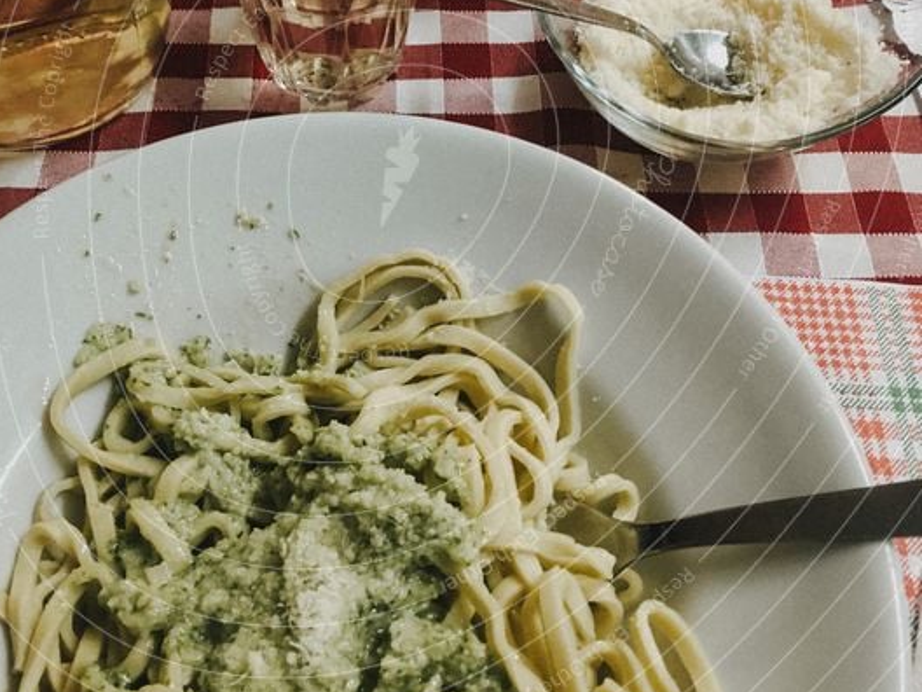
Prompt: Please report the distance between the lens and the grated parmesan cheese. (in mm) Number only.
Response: 537

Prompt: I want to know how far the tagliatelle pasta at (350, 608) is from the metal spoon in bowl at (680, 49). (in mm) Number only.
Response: 209

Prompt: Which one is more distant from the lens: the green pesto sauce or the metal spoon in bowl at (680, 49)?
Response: metal spoon in bowl

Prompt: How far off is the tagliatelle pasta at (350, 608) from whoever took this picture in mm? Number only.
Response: 421

